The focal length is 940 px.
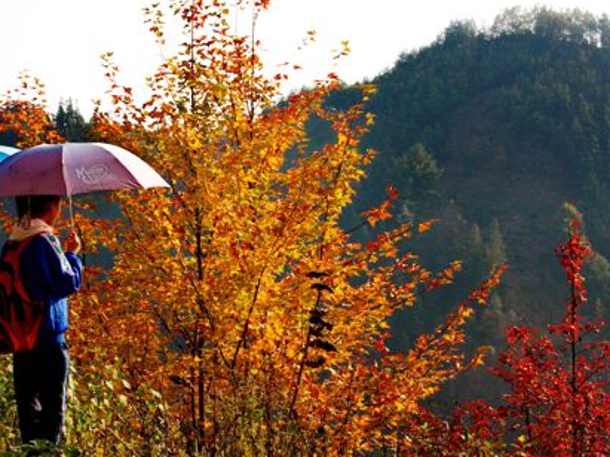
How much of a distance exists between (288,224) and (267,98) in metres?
1.84

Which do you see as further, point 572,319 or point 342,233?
point 572,319

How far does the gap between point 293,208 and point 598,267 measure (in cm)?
7434

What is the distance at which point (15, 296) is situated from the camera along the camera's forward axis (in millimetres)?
4347

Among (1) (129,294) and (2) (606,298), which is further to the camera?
(2) (606,298)

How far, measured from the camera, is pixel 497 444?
288 inches

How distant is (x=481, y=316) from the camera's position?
79.5 metres

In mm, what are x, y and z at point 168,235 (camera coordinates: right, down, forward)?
(-1060, 52, 7261)

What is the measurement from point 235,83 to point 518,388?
12.4 feet

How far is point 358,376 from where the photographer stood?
25.0 feet

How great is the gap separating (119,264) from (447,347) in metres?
3.14

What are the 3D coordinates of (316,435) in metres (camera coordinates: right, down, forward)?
(0.07, 1.20, 5.49)

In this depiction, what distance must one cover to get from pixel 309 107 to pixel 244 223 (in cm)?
169

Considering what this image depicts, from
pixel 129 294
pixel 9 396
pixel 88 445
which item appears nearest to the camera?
pixel 88 445

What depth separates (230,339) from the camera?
673cm

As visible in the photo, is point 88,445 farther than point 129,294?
No

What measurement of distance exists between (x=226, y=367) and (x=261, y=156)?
189 cm

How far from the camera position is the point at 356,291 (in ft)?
25.8

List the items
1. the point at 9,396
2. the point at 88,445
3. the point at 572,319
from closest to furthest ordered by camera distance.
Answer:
the point at 88,445 → the point at 9,396 → the point at 572,319

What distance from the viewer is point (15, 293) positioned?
4.35 meters

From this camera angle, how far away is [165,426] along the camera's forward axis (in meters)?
4.96

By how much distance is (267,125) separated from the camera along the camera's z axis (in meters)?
8.08

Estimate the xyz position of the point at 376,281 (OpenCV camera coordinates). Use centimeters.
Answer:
(61, 45, 812)
